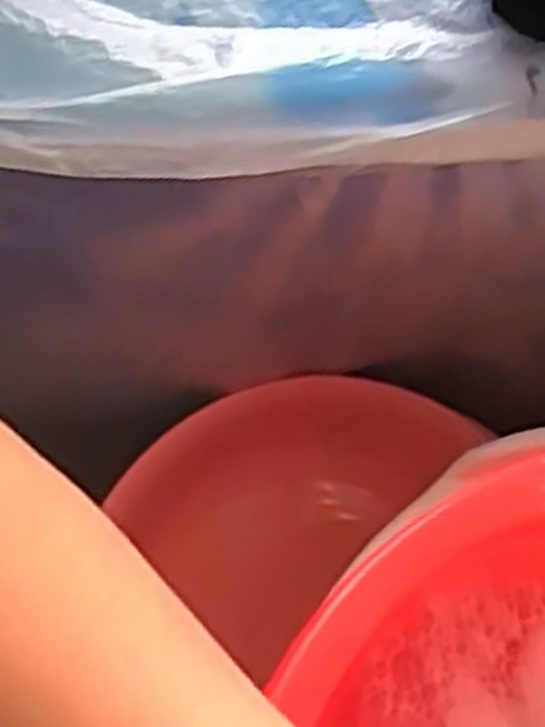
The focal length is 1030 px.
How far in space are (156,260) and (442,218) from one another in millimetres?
167

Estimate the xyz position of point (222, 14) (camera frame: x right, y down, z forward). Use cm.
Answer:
(-2.4, -16.2, 46.8)

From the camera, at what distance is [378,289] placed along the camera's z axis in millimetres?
651

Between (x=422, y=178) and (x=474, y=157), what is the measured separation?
0.100ft

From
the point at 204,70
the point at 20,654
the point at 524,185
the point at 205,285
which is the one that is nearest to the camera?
the point at 20,654

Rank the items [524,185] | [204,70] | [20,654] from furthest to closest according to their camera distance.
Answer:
1. [524,185]
2. [204,70]
3. [20,654]

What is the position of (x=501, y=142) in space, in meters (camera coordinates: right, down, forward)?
(0.108, -0.104, 0.475)

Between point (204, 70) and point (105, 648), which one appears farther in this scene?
point (204, 70)

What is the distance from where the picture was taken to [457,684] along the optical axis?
1.775 feet

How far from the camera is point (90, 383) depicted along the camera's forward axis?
0.75 meters

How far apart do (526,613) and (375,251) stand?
8.15 inches

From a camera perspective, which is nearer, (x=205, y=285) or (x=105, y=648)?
(x=105, y=648)

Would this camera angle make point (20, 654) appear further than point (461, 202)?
No

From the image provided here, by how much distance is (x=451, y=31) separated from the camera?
1.498 feet

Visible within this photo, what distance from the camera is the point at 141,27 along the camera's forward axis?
46.6cm

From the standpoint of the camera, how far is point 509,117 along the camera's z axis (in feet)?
1.52

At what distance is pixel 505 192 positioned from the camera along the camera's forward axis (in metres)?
0.52

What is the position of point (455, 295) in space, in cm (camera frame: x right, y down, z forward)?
(11.8, -4.3, 66.2)

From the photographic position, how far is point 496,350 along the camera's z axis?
769mm

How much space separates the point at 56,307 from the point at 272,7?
0.860ft

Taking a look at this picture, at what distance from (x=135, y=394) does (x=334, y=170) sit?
32.8 centimetres

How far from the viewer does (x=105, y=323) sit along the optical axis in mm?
673

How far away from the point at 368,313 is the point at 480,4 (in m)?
0.27
